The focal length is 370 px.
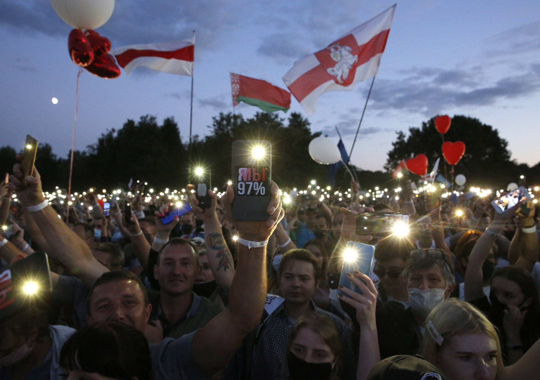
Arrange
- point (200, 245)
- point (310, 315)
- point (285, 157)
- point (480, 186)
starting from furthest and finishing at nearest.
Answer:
1. point (480, 186)
2. point (285, 157)
3. point (200, 245)
4. point (310, 315)

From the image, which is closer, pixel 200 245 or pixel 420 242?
pixel 200 245

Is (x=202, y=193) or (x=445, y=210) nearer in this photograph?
(x=202, y=193)

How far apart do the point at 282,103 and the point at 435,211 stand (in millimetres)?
5104

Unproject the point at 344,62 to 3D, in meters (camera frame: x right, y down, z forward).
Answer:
(1.61, -2.76, 8.09)

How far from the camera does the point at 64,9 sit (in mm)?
6043

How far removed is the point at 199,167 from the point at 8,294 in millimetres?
2759

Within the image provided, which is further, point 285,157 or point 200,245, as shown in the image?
point 285,157

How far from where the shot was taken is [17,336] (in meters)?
2.09

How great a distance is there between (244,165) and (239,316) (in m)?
0.74

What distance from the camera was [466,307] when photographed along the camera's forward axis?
2.07 meters

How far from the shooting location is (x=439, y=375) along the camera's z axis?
1.08 meters

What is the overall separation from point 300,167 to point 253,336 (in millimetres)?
32695

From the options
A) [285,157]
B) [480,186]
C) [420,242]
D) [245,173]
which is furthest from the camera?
[480,186]

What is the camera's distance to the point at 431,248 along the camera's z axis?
5957 millimetres

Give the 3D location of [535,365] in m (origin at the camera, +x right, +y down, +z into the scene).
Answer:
(1.41, 0.92, 1.97)

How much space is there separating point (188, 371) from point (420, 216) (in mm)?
9015

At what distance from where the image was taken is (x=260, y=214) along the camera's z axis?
1563 millimetres

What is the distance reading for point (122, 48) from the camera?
30.6 feet

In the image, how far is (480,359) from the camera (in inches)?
73.6

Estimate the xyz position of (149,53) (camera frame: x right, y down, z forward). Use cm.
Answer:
(-305, -345, 943)

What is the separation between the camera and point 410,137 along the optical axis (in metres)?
50.2

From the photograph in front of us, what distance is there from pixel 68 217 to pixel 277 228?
6352 mm
